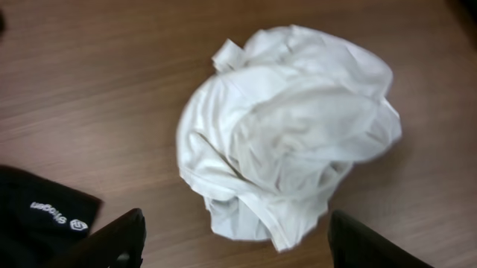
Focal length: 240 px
Along where the gripper points, the separation between its tips and the dark cloth at 48,211 is 161mm.
With the gripper as reference, the dark cloth at 48,211 sits to the left.
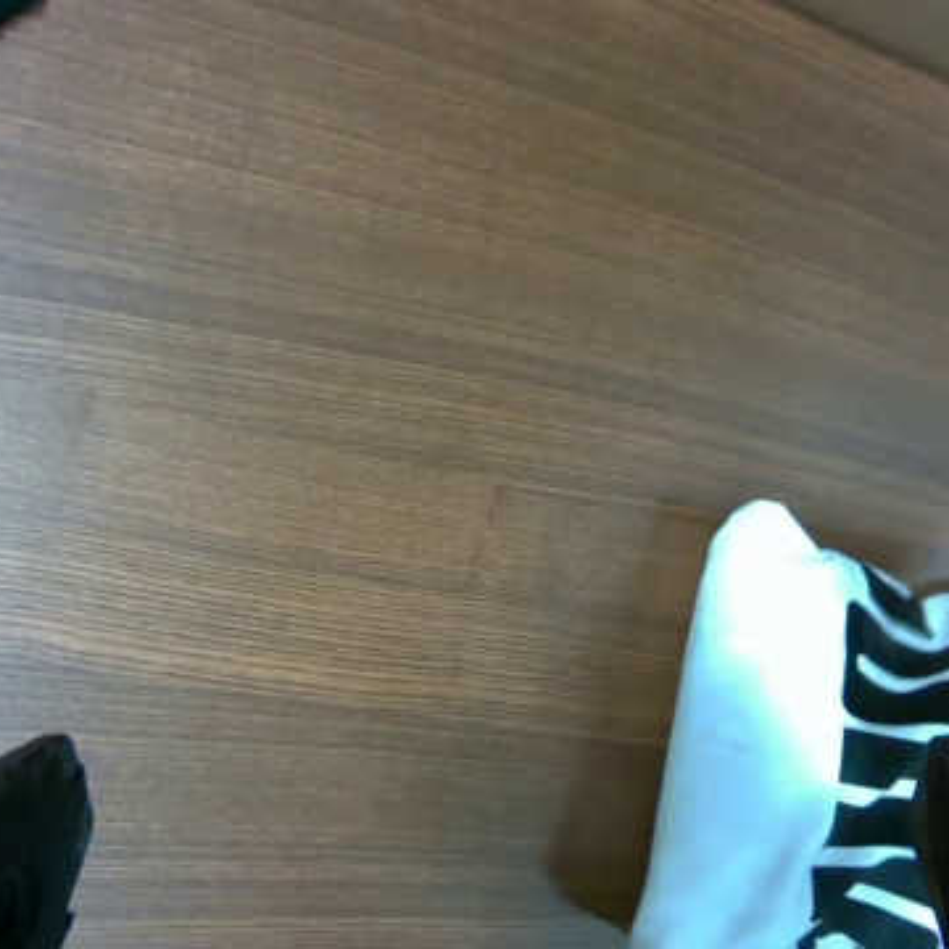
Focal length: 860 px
Along where the gripper points, the separation between its tips and the white T-shirt at 842,670 is 242mm.
With the gripper as reference, the white T-shirt at 842,670 sits to the right.
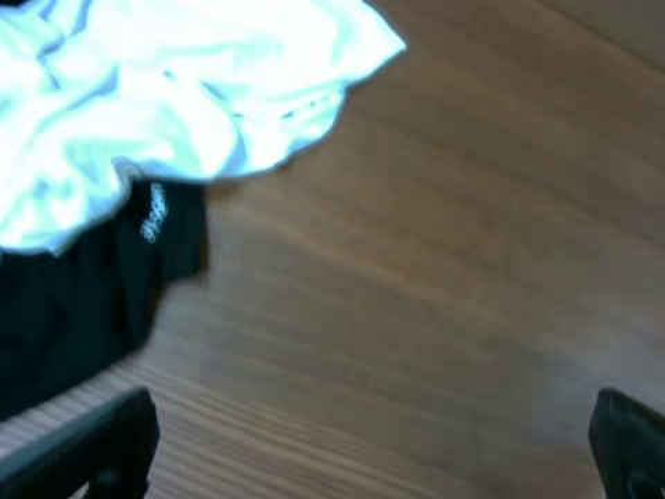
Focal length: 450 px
Along where the gripper points, the separation between its tips and the dark cloth at 27,340 is 160mm.
With the gripper as reference, the dark cloth at 27,340 sits to the left.
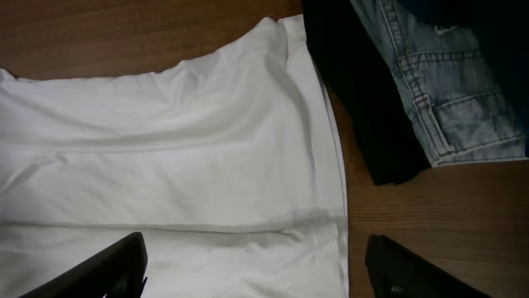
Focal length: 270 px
Along where the gripper points, the separation between its tips and the dark cloth at 351,66 is 196mm.
With the gripper as reference, the dark cloth at 351,66 sits to the right.
